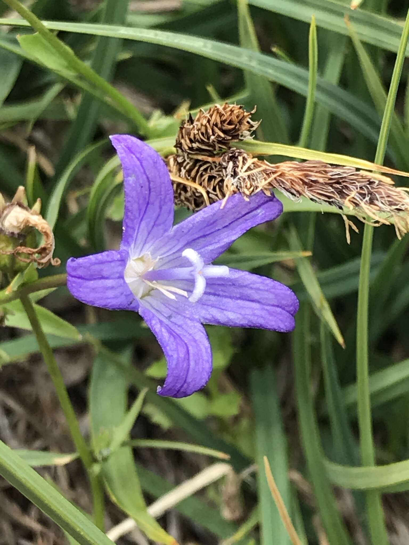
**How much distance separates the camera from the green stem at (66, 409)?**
about 3.6in

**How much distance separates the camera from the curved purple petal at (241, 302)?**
about 3.5in

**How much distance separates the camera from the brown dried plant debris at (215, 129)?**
about 3.4in

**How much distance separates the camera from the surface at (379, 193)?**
about 3.2in

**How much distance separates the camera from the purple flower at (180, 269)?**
about 3.5in

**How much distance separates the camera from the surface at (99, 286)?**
about 3.1in

